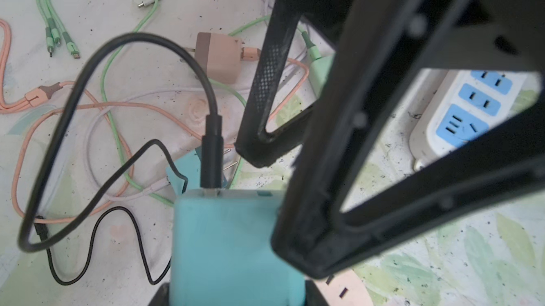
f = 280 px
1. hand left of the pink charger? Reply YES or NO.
NO.
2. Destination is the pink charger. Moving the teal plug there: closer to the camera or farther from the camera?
Farther.
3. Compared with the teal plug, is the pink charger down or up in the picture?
Up.
